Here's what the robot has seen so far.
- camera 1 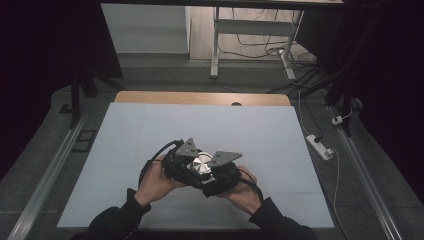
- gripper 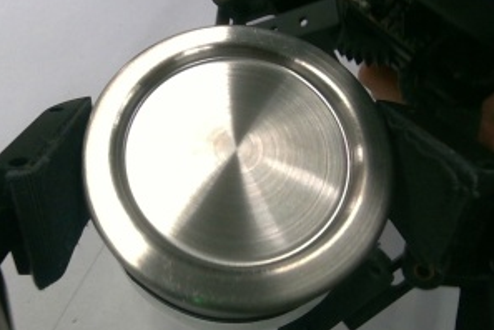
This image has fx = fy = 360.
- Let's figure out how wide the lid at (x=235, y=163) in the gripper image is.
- Probably around 7.0 cm.
